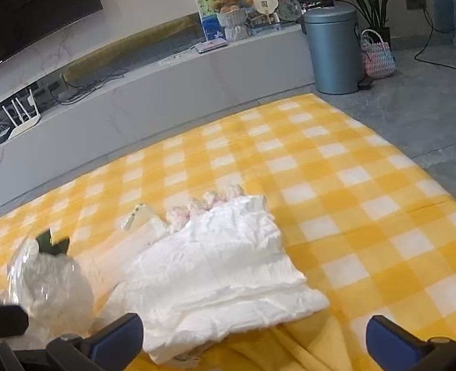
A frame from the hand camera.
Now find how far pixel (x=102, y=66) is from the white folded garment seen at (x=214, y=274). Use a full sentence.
The Euclidean distance from the white folded garment seen at (x=214, y=274) to pixel (x=102, y=66) measures 71.5 inches.

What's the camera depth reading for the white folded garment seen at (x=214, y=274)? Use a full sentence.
The estimated depth of the white folded garment seen at (x=214, y=274) from the camera is 8.7 inches.

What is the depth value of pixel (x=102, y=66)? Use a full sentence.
In this image, the depth of pixel (x=102, y=66) is roughly 68.7 inches.

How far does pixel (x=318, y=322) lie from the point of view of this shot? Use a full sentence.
The estimated depth of pixel (x=318, y=322) from the camera is 8.1 inches.

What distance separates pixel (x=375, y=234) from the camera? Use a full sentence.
Pixel (x=375, y=234) lies at roughly 10.7 inches from the camera.

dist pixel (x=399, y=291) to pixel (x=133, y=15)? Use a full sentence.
The real-world distance between pixel (x=399, y=291) and pixel (x=133, y=15) is approximately 71.8 inches.

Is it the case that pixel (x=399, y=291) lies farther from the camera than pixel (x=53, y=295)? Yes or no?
yes

